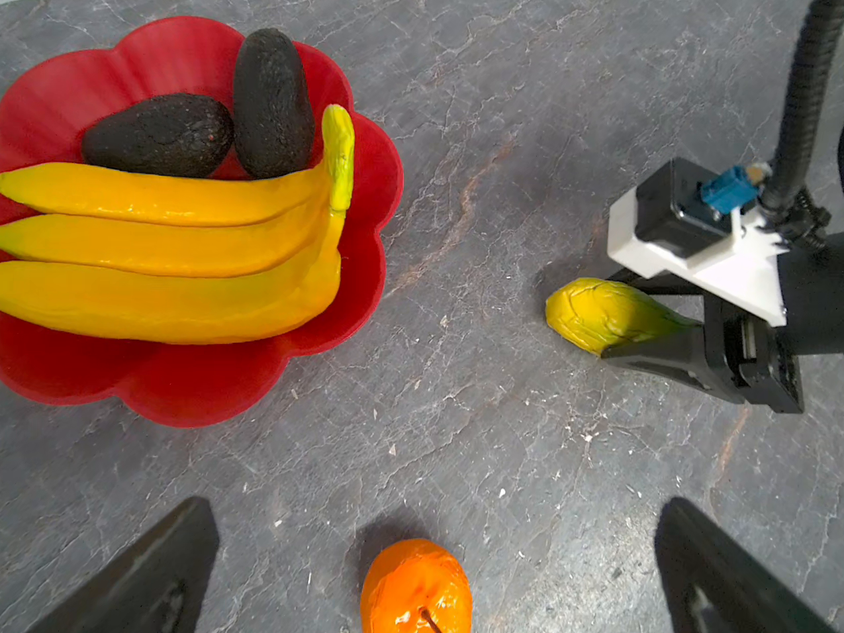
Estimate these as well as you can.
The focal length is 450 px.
[request] After a quarter turn to the left, which edge would the red flower-shaped fruit bowl located at (185, 387) be closer to, the top or bottom?
[reply] bottom
[request] Suppose the left side of the image were blacked out. Would the part of the red flower-shaped fruit bowl located at (185, 387) be hidden?
[reply] yes
